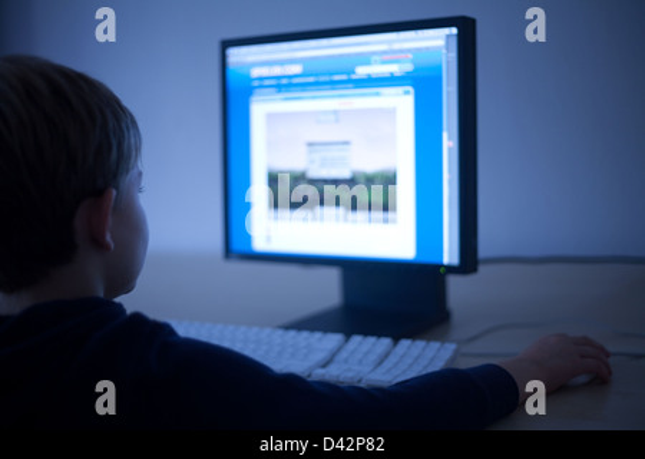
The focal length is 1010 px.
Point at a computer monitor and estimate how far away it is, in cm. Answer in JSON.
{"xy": [356, 164], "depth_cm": 163.8}
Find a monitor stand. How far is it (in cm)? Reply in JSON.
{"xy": [384, 303], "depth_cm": 172.1}
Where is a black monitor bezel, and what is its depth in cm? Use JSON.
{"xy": [465, 142], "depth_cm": 153.1}
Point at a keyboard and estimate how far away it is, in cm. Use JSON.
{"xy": [327, 352], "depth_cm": 142.1}
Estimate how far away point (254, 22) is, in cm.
218.1
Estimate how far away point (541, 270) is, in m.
1.981
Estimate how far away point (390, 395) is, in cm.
118.6
